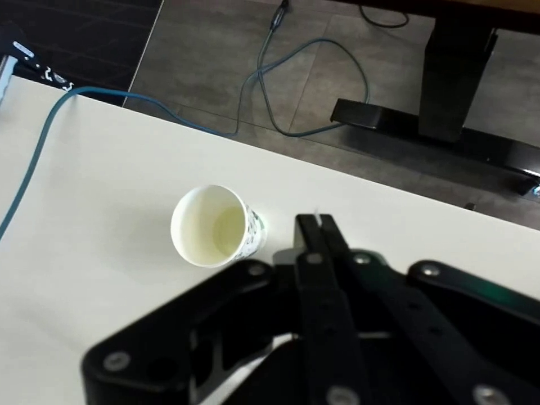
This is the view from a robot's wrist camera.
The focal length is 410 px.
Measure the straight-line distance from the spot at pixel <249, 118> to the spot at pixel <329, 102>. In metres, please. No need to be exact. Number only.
0.3
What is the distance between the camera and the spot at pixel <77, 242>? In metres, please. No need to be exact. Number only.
0.6
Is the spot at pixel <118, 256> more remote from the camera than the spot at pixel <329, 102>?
no
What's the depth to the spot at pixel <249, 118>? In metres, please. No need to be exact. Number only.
1.5
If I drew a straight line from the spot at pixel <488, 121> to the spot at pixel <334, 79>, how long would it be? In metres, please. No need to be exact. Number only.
0.5
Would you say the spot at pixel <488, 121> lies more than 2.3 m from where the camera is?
no
